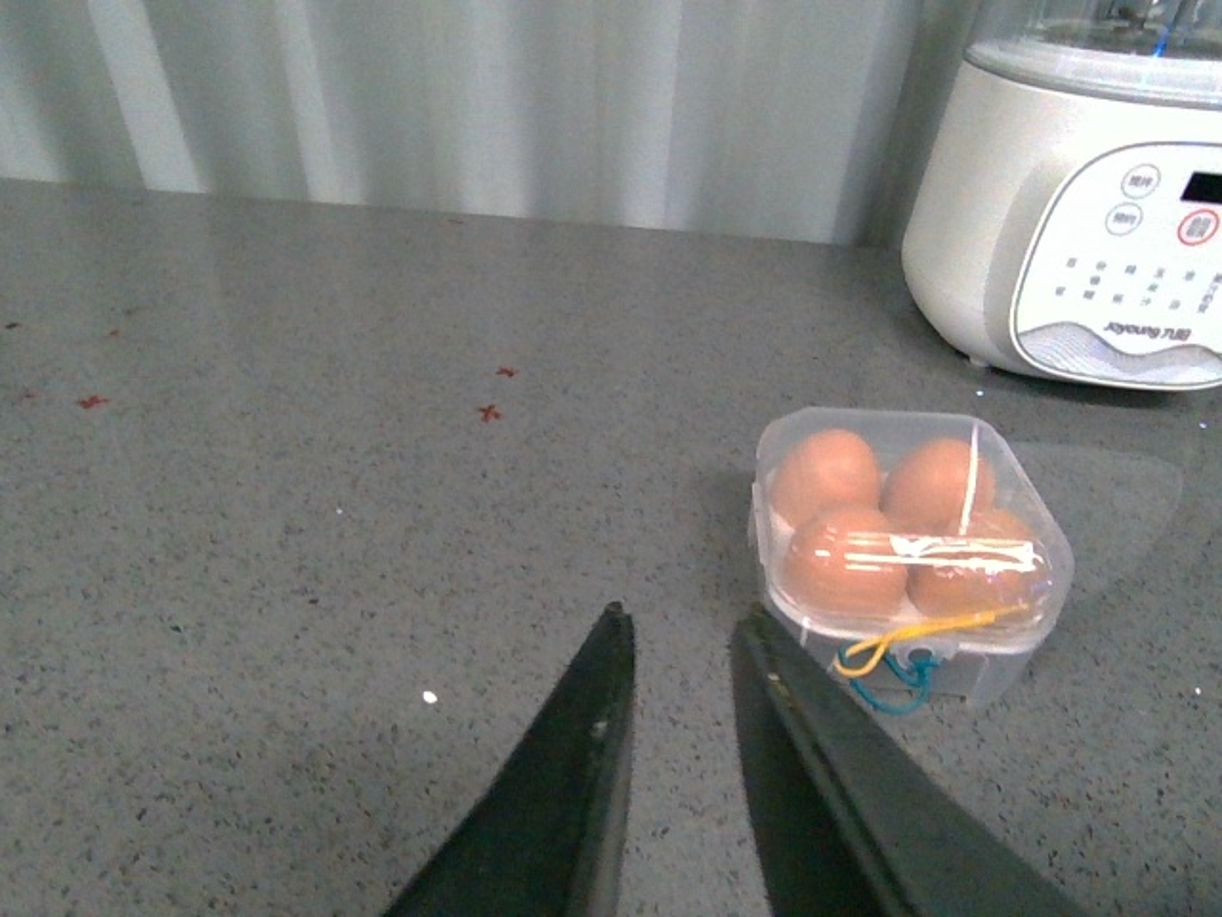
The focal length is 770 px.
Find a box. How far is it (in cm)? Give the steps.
Position in the image: (902, 526)
Endpoints: (757, 547), (1071, 565)
Apparent size = √((1071 − 757)² + (565 − 547)²) = 315 px
Actual size ≈ 10.2 cm
Depth = focal length × actual size / apparent size = 770 × 10.2 / 315 = 24.9 cm
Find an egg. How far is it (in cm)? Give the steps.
Position in the image: (829, 469)
Endpoints: (771, 489), (878, 460)
Apparent size = √((878 − 771)² + (489 − 460)²) = 111 px
Actual size ≈ 4.3 cm
Depth = focal length × actual size / apparent size = 770 × 4.3 / 111 = 29.8 cm
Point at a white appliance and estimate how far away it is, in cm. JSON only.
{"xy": [1062, 239], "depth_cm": 40.9}
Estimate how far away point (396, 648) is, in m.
0.278
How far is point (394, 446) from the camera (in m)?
0.384
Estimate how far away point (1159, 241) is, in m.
0.400
